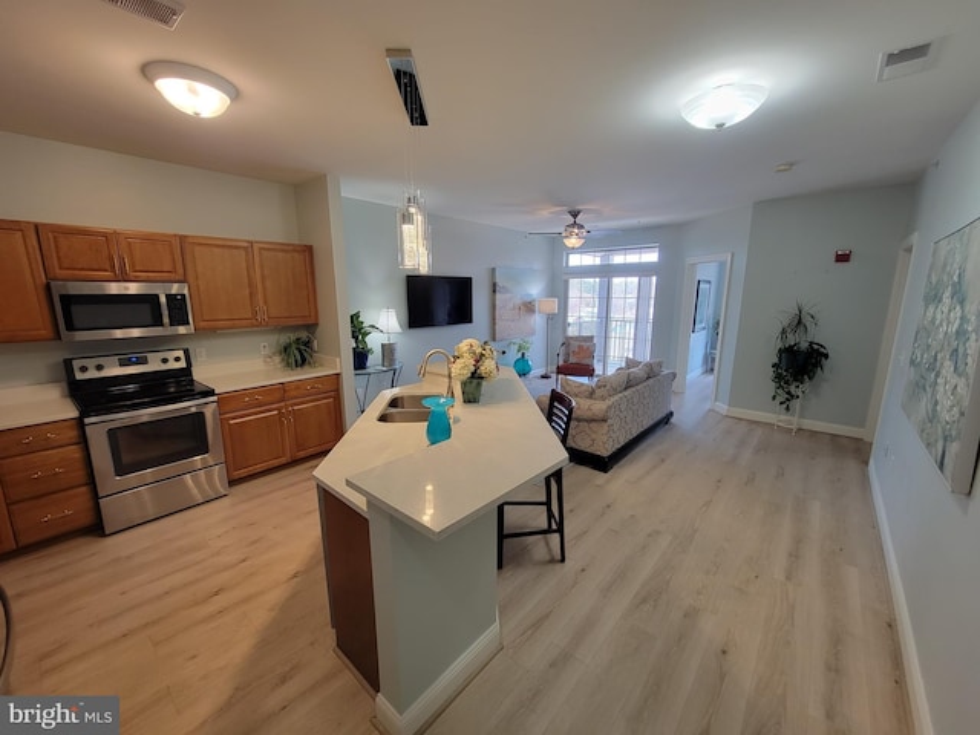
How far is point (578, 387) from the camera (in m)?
3.795
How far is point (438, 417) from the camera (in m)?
1.898
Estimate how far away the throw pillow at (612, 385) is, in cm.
372.0
